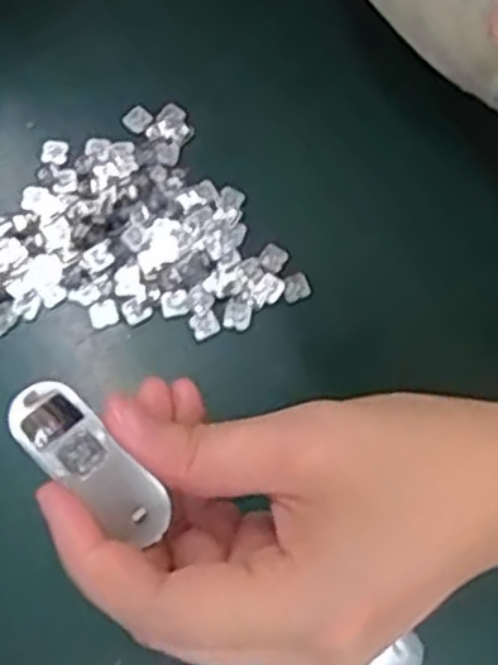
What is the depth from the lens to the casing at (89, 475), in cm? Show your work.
Edge pixels: (20, 391), (161, 541)
Actual size parallel to the image plane ≈ 5.4 cm
Apparent size = √((161 − 20)² + (541 − 391)²) = 206 px
Focal length ≈ 880 px
Depth = focal length × actual size / apparent size = 880 × 5.4 / 206 = 23.1 cm
